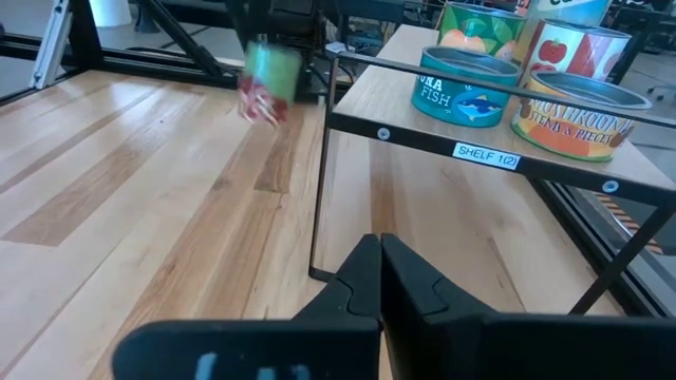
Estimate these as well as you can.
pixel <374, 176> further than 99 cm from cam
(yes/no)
no
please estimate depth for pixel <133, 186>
35.7 cm
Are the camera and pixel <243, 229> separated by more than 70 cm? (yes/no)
no
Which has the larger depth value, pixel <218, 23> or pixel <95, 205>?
pixel <218, 23>
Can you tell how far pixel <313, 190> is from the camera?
39.3 cm
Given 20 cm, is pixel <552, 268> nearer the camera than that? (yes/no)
no
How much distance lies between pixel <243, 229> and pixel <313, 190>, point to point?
9.7 cm
